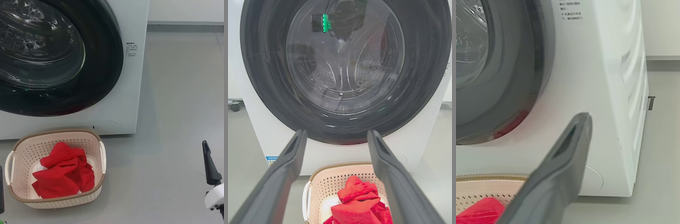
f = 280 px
Please give distance of the spot at pixel x=470, y=166 from the washing machine at x=613, y=33. (Unit: mm) Tell me briefly.
Around 426 millimeters, point to point.
Could you work out the distance between the spot at pixel x=547, y=123 and the spot at pixel x=568, y=89 (mm)? Tell me briefly.
I'd say 91 millimeters.
Find which of the spot at pixel x=485, y=56 and the spot at pixel x=543, y=24 lies farther from the camera. Tell me briefly.
The spot at pixel x=485, y=56 is farther.
Tell me which of the washing machine at x=613, y=33 and the spot at pixel x=470, y=166 sits nearer to the lens. Tell me briefly.
The washing machine at x=613, y=33 is closer to the camera.
At what distance from the camera does the spot at pixel x=547, y=123 appear (mm)? Tell me briefly.
The camera is 515 millimeters from the spot at pixel x=547, y=123.
